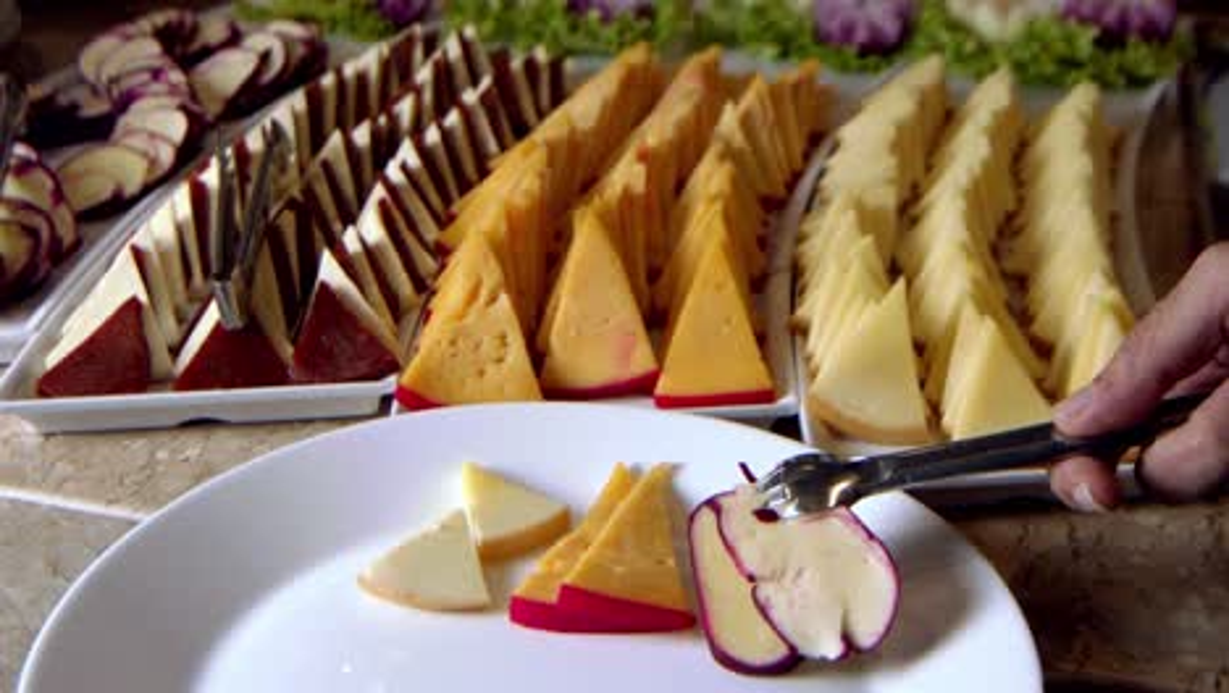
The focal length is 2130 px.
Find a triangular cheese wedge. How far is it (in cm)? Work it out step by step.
Location: (597, 324)
Edge pixels: (589, 216), (600, 395)
Size in the image = √((600 - 589)² + (395 - 216)²) = 179 px
Real size ≈ 5.8 cm
Distance = focal length × real size / size in the image = 2130 × 5.8 / 179 = 69.0 cm
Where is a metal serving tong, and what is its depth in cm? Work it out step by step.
Location: (946, 463)
Edge pixels: (762, 494), (1198, 405)
Size in the image = √((1198 - 762)² + (494 - 405)²) = 445 px
Real size ≈ 12.0 cm
Distance = focal length × real size / size in the image = 2130 × 12.0 / 445 = 57.4 cm
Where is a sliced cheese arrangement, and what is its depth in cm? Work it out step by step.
Location: (316, 229)
Edge pixels: (38, 392), (542, 56)
Size in the image = √((542 - 38)² + (392 - 56)²) = 606 px
Real size ≈ 21.8 cm
Distance = focal length × real size / size in the image = 2130 × 21.8 / 606 = 76.6 cm
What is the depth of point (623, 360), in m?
0.687
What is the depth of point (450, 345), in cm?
68.5
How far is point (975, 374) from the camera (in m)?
0.648
